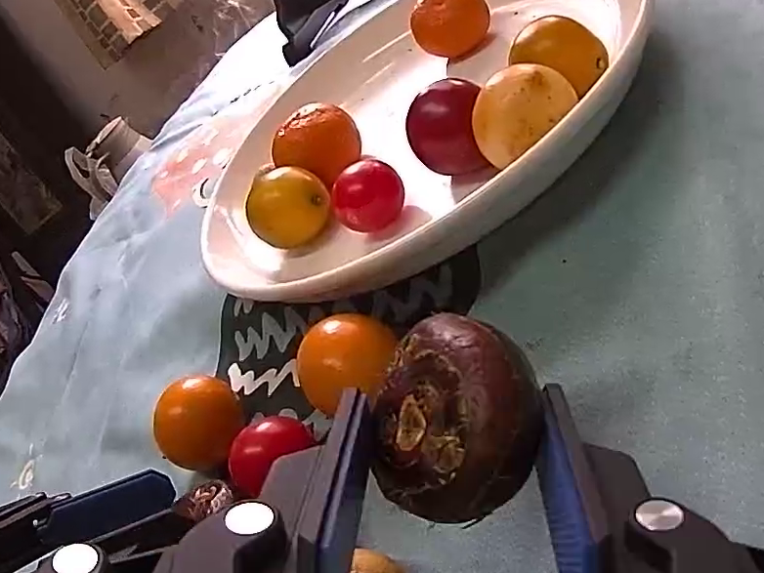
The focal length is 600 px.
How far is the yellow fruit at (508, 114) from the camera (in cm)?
20.7
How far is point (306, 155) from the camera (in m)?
0.283
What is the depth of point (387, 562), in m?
0.137
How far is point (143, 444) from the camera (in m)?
0.260
